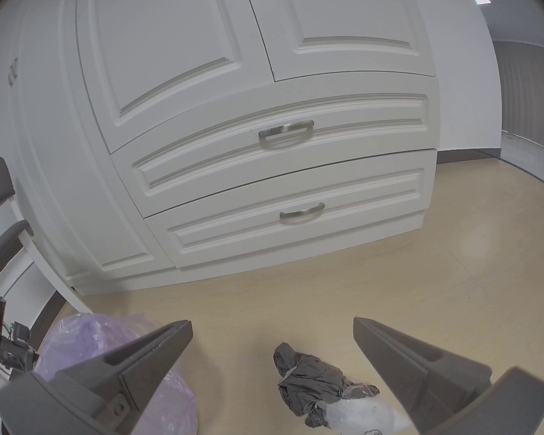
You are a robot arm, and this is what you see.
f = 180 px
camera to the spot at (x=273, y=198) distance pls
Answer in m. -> The depth is 0.397 m.
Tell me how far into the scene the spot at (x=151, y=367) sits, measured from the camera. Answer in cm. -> Roughly 4.4 cm from the viewpoint.
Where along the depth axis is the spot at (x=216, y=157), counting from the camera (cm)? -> I'd estimate 34.6 cm.
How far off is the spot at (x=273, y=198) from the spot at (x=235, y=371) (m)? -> Roughly 0.379 m in a straight line.
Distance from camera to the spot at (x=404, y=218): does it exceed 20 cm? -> Yes.
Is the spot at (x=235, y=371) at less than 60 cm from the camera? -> Yes.
